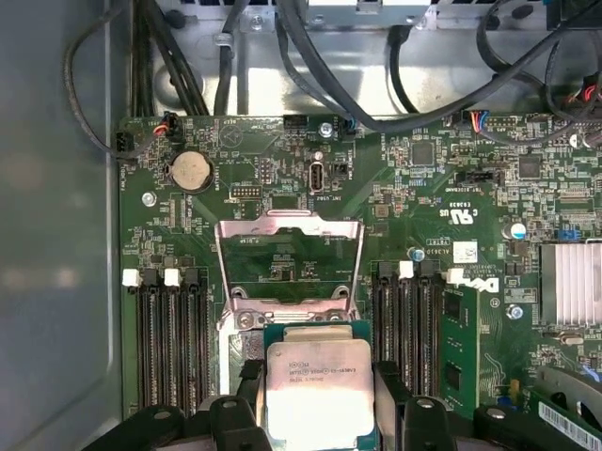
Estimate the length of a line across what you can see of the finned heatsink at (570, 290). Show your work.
Real size ≈ 4.2 cm
Endpoints: (570, 243), (570, 325)
Apparent size = 325 - 243 = 82 px
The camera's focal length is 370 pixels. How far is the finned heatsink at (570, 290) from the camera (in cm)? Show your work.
Distance from the camera = focal length × real size / apparent size = 370 × 4.2 / 82 = 19.0 cm
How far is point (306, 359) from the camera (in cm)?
15.2
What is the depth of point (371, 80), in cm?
21.3
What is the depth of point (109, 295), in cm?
19.1
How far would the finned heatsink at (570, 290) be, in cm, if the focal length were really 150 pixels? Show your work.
Distance from the camera = focal length × real size / apparent size = 150 × 4.2 / 82 = 7.7 cm
